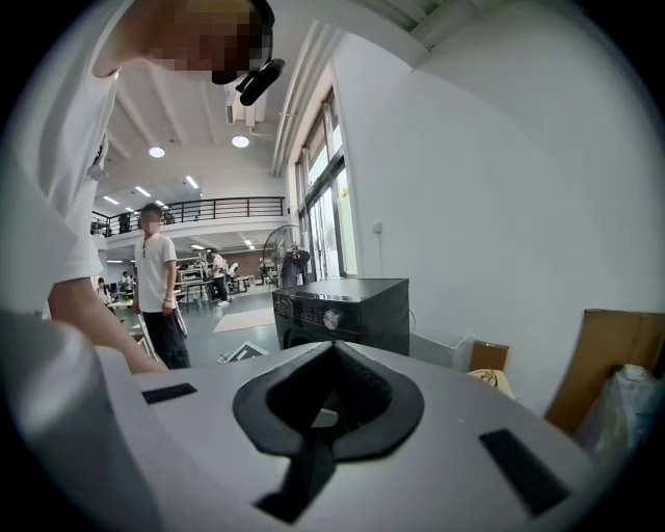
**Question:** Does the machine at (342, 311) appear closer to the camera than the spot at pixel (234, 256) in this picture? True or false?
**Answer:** True

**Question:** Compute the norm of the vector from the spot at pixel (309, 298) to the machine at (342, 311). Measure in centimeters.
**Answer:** 15.6 cm

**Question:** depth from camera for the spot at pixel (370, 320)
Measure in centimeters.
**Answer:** 49.1 cm

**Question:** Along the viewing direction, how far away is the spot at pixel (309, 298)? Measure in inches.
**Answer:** 22.8 in

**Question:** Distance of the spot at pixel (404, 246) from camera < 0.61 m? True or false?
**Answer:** False

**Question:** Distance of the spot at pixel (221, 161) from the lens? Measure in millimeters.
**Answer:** 4437 mm

